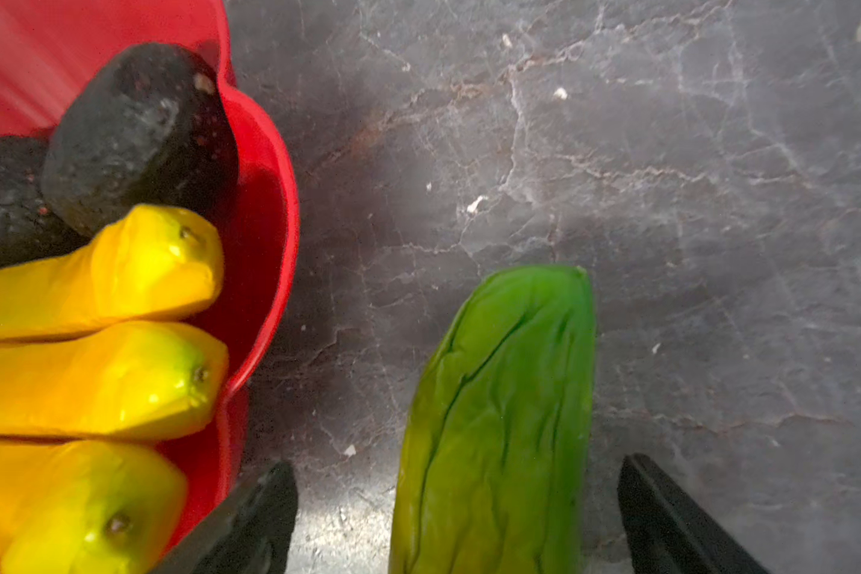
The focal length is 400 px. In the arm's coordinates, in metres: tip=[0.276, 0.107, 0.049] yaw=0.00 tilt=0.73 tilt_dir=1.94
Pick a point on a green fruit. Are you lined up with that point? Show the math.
Green fruit: at (485, 527)
Going straight down, the gripper lands at: (453, 484)
Offset right in the picture ≈ 0.007 m
Offset up in the picture ≈ -0.008 m
Picture right, in the arm's axes = (cos(yaw), sin(yaw)) = (cos(0.00), sin(0.00)) = (1.000, 0.000)
Picture up, in the arm's axes = (-sin(yaw), cos(yaw)) = (0.000, 1.000)
Move = offset right × picture right + offset up × picture up = 0.007 × (1.000, 0.000) + (-0.008) × (0.000, 1.000) = (0.007, -0.008) m
New position = tip + move = (0.276, 0.107) + (0.007, -0.008) = (0.283, 0.099) m
Length of the move = √(0.007² + (-0.008)²) = 0.011 m
Lined up (within 0.02 m)? 0.011 < 0.02, so yes
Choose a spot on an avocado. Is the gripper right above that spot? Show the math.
Avocado: at (139, 141)
Going straight down, the gripper lands at: (453, 484)
Offset right in the picture ≈ -0.105 m
Offset up in the picture ≈ 0.092 m
Picture right, in the arm's axes = (cos(yaw), sin(yaw)) = (cos(0.00), sin(0.00)) = (1.000, 0.000)
Picture up, in the arm's axes = (-sin(yaw), cos(yaw)) = (0.000, 1.000)
Move = offset right × picture right + offset up × picture up = -0.105 × (1.000, 0.000) + 0.092 × (0.000, 1.000) = (-0.105, 0.092) m
New position = tip + move = (0.276, 0.107) + (-0.105, 0.092) = (0.171, 0.199) m
Length of the move = √((-0.105)² + 0.092²) = 0.140 m
Lined up (within 0.02 m)? 0.140 ≥ 0.02, so no
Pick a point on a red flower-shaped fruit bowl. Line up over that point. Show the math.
Red flower-shaped fruit bowl: at (52, 20)
Going straight down, the gripper lands at: (453, 484)
Offset right in the picture ≈ -0.182 m
Offset up in the picture ≈ 0.159 m
Picture right, in the arm's axes = (cos(yaw), sin(yaw)) = (cos(0.00), sin(0.00)) = (1.000, 0.000)
Picture up, in the arm's axes = (-sin(yaw), cos(yaw)) = (0.000, 1.000)
Move = offset right × picture right + offset up × picture up = -0.182 × (1.000, 0.000) + 0.159 × (0.000, 1.000) = (-0.182, 0.159) m
New position = tip + move = (0.276, 0.107) + (-0.182, 0.159) = (0.094, 0.266) m
Length of the move = √((-0.182)² + 0.159²) = 0.242 m
Lined up before moving (within 0.02 m)? 0.242 ≥ 0.02, so no
